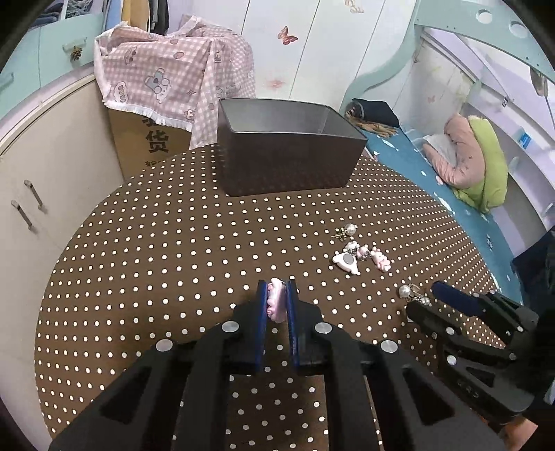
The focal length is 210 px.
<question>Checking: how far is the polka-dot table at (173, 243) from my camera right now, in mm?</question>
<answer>Estimated at 158 mm.</answer>
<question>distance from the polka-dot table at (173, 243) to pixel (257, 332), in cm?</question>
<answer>About 11.5 cm apart.</answer>
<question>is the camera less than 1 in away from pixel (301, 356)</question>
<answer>Nope.</answer>
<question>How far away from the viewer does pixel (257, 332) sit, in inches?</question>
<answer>Close to 3.0 in.</answer>
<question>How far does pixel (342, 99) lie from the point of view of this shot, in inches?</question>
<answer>The camera is 50.2 in from pixel (342, 99).</answer>
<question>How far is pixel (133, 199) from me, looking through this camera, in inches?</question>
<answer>Estimated at 6.9 in.</answer>
